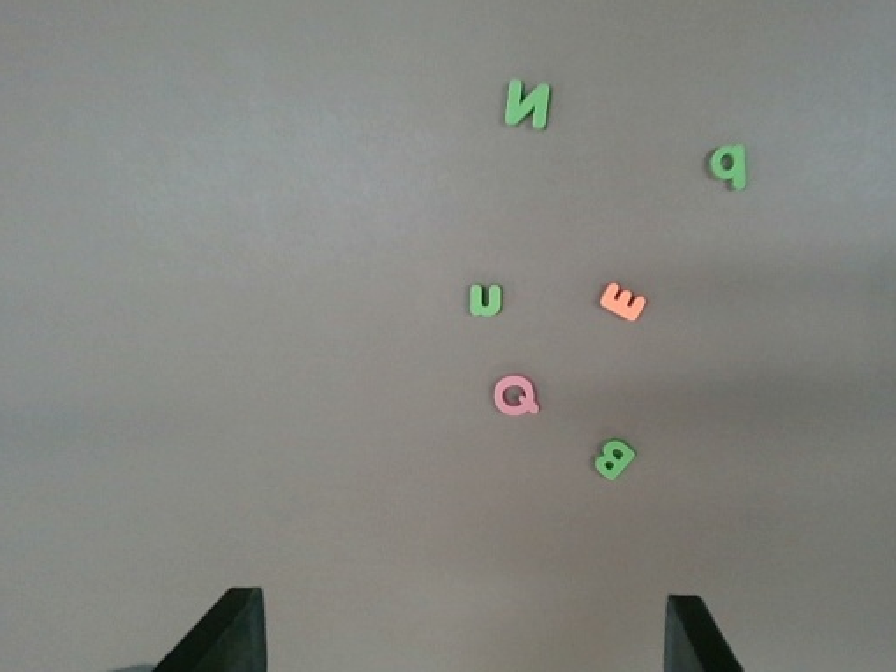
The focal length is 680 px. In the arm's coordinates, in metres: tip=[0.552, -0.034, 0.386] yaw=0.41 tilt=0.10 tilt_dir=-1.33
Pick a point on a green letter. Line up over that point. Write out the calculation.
Green letter: pixel (536, 102)
Spot straight below the gripper: (504, 357)
Error right in the picture ~ 0.028 m
Error up in the picture ~ 0.192 m
Picture right, in the arm's axes = (cos(yaw), sin(yaw)) = (cos(0.41), sin(0.41)) = (0.917, 0.399)
Picture up, in the arm's axes = (-sin(yaw), cos(yaw)) = (-0.399, 0.917)
Move = error right * picture right + error up * picture up = 0.028 * (0.917, 0.399) + 0.192 * (-0.399, 0.917) = (-0.051, 0.187) m
Target = tip + move = (0.552, -0.034) + (-0.051, 0.187) = (0.501, 0.153) m
Length of the move = sqrt((-0.051)**2 + 0.187**2) = 0.194 m
Already lined up (within 0.02 m)? 0.194 >= 0.02, so no
